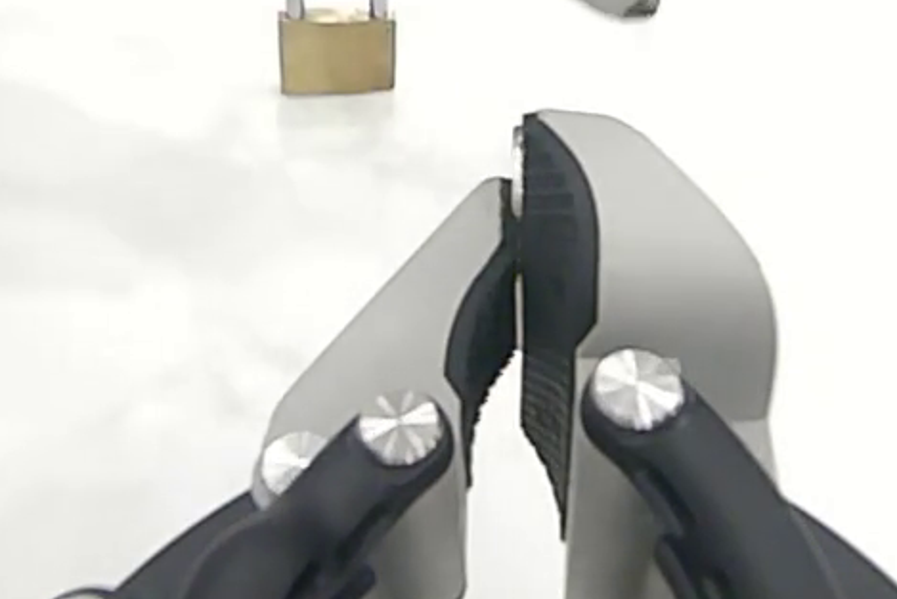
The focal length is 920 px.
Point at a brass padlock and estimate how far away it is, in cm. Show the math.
Position in the image: (326, 48)
Edge pixels: (282, 16), (391, 16)
Size in the image = 391 - 282 = 109 px
Real size ≈ 4.1 cm
Depth = focal length × real size / size in the image = 920 × 4.1 / 109 = 34.6 cm
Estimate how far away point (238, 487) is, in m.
0.219
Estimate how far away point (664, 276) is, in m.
0.095
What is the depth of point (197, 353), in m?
0.252
